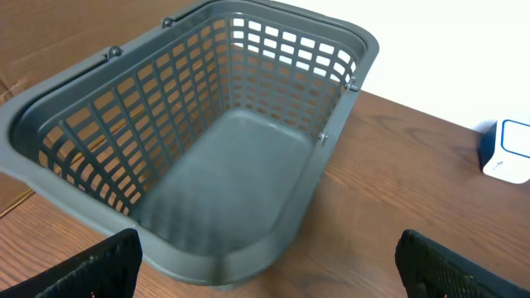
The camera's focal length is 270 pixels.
Question: please estimate depth for the grey basket seen at (171, 140)
Report lengths in centimetres. Format: JSON
Answer: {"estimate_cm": 49.8}

Question: To get my fingers lined up with the grey basket seen at (171, 140), which way and how far do I move sideways, in centimetres? Format: JSON Positive means right.
Answer: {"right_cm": -17.7}

